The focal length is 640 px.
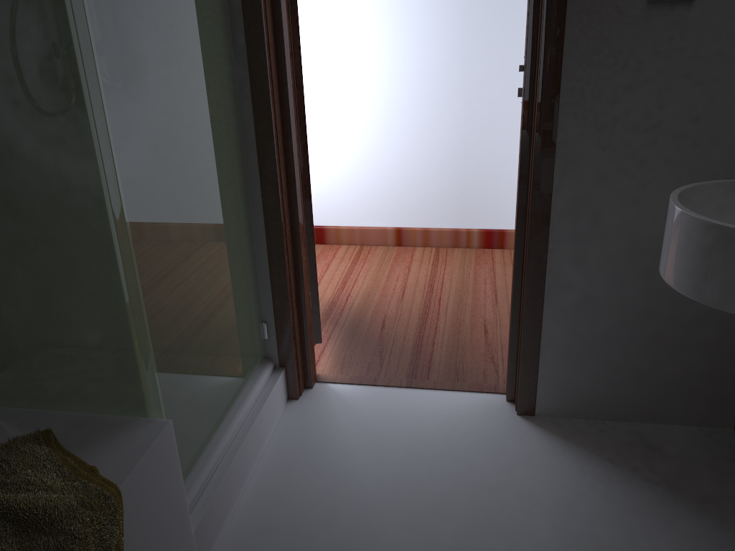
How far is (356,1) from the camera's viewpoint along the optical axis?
3.18 m

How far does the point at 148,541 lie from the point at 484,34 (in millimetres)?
2729

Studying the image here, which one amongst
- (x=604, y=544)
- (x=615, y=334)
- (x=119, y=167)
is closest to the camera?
(x=119, y=167)

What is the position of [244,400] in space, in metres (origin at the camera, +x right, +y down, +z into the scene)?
(-0.38, 0.38, 1.95)

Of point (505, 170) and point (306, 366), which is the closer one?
point (306, 366)

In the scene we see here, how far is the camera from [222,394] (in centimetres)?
181

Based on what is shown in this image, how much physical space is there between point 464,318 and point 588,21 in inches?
56.0

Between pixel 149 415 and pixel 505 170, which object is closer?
pixel 149 415

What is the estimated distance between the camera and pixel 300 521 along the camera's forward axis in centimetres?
171

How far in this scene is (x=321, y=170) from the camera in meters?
3.56

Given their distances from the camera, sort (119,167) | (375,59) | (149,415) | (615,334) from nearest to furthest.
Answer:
(119,167) < (149,415) < (615,334) < (375,59)

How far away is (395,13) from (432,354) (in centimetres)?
176

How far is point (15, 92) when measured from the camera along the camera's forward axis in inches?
45.8

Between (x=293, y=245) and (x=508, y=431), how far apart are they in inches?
36.1

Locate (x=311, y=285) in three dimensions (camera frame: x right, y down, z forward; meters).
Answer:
(-0.20, 0.04, 2.24)

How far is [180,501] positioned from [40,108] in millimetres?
878

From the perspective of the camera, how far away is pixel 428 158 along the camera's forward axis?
3428 mm

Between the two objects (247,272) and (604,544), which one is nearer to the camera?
(604,544)

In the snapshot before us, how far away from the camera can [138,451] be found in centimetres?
129

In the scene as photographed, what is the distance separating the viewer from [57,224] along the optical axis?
4.13ft

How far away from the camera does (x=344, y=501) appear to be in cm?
177

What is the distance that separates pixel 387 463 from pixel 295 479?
0.91ft

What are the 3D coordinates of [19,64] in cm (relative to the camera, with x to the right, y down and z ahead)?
(-62, -38, 114)
